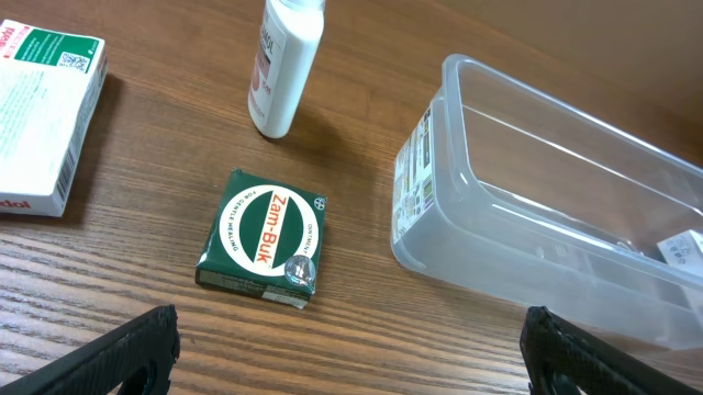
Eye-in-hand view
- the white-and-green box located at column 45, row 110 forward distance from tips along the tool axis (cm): 11.9
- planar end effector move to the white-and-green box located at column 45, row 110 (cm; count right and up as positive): [-16.3, 3.1]
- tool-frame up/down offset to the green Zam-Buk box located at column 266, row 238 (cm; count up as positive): -3.4
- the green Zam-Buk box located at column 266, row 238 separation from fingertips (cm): 11.1
